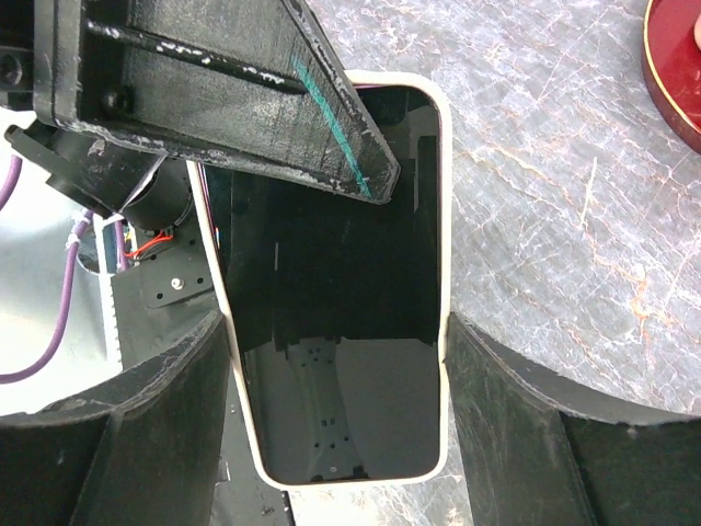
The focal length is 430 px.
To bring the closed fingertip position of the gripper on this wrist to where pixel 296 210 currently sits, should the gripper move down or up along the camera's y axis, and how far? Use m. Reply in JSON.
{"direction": "up", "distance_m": 0.037}

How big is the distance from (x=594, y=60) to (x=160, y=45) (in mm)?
427

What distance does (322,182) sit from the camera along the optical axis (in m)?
0.12

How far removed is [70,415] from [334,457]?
11.6 centimetres

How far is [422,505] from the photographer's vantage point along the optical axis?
0.997 ft

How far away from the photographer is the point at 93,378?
0.38m

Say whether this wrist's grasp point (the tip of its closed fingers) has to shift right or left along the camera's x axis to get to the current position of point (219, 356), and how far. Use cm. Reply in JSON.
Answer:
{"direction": "left", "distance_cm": 3.5}

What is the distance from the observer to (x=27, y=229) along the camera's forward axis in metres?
0.45

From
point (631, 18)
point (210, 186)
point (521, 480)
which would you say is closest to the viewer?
point (521, 480)

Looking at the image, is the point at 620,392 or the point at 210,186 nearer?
the point at 210,186

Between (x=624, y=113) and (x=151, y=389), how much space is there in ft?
1.42

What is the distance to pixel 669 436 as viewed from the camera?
46 millimetres

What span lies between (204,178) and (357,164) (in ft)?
0.15

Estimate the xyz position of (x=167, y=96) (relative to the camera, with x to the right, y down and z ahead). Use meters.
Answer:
(-0.046, -0.042, 0.107)

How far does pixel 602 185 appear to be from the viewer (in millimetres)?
356

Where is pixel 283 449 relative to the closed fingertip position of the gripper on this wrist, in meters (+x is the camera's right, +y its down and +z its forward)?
(-0.023, 0.051, 0.015)

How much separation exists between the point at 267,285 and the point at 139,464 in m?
0.07

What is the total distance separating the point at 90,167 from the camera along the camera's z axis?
0.947ft

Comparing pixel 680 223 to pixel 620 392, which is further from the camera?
pixel 680 223

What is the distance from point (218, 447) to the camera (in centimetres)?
12.0

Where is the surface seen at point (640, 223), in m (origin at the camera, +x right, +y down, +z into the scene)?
(0.234, -0.033, 0.341)

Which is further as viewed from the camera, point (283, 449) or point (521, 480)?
point (283, 449)

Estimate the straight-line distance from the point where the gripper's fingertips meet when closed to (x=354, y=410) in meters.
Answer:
0.03

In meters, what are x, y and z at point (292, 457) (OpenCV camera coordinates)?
(-0.022, 0.075, 0.165)

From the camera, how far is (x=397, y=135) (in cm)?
11.9

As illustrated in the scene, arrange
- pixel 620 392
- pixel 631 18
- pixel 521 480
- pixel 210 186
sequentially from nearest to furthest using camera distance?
1. pixel 521 480
2. pixel 210 186
3. pixel 620 392
4. pixel 631 18

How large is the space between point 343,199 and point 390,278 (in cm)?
2.9
